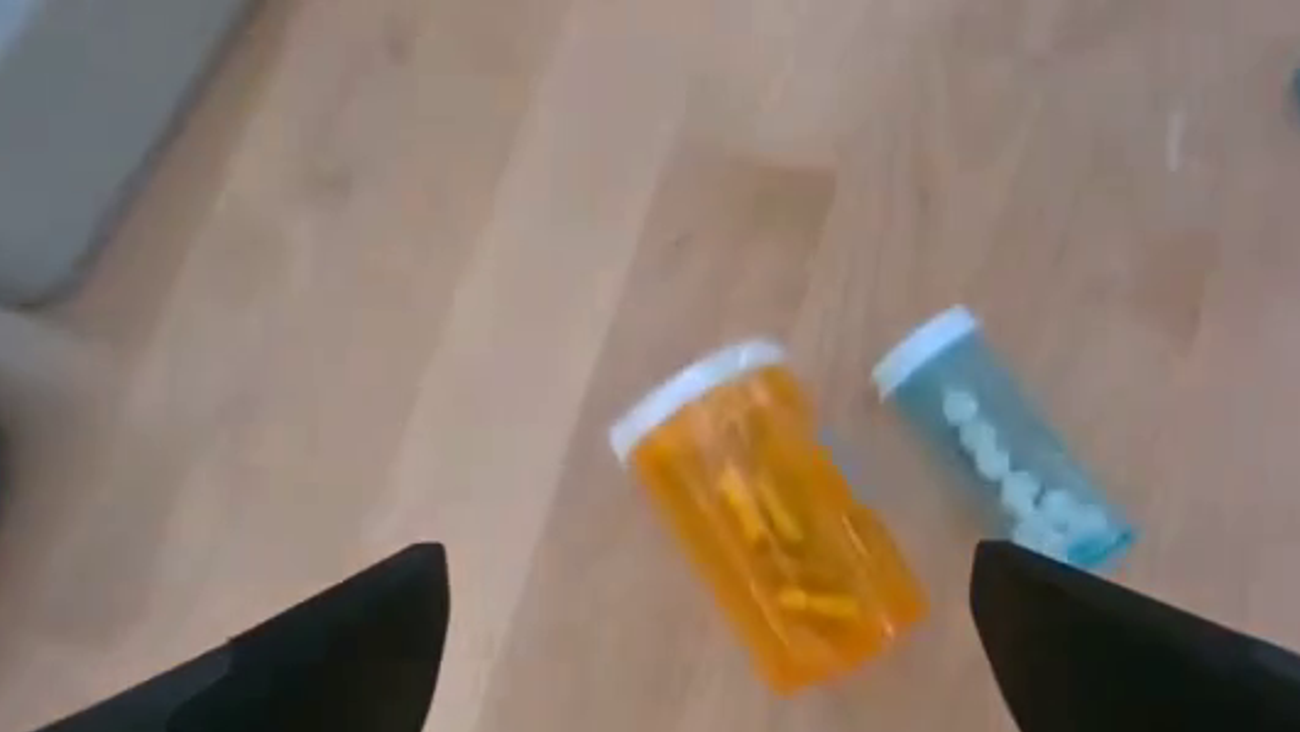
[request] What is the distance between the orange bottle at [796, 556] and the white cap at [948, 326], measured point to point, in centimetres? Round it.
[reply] 6 cm
